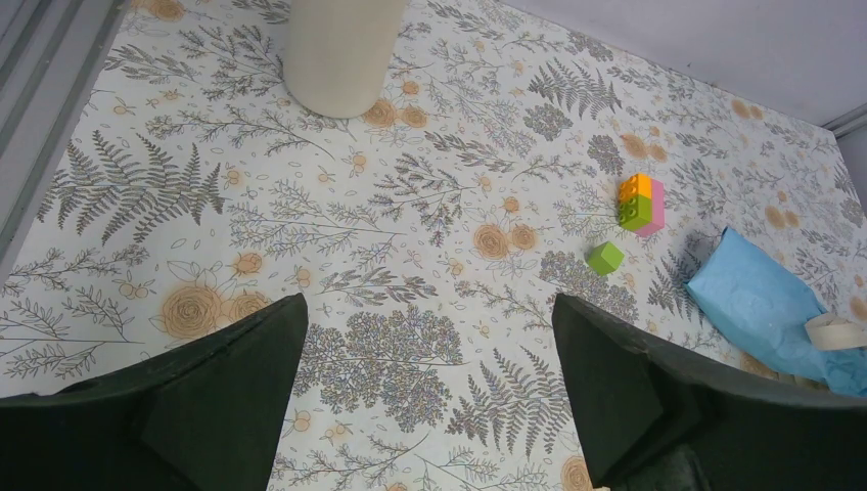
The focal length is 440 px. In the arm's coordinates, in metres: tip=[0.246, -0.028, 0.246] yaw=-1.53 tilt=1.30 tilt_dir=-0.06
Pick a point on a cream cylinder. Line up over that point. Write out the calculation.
Cream cylinder: pixel (341, 40)
Going straight down, the gripper lands at: (330, 382)
Gap right in the picture ~ -0.030 m (as if seen from straight overhead; perspective puts the point's pixel right of the landing spot)
Gap up in the picture ~ 0.252 m
Picture right, in the arm's axes = (cos(yaw), sin(yaw)) = (cos(-1.53), sin(-1.53)) = (0.041, -0.999)
Picture up, in the arm's axes = (-sin(yaw), cos(yaw)) = (0.999, 0.041)
Move = gap right * picture right + gap up * picture up = -0.030 * (0.041, -0.999) + 0.252 * (0.999, 0.041) = (0.251, 0.040) m
Target = tip + move = (0.246, -0.028) + (0.251, 0.040) = (0.497, 0.012) m
Distance to move = sqrt(0.251**2 + 0.040**2) = 0.254 m
Lined up before moving (within 0.02 m)? 0.254 >= 0.02, so no
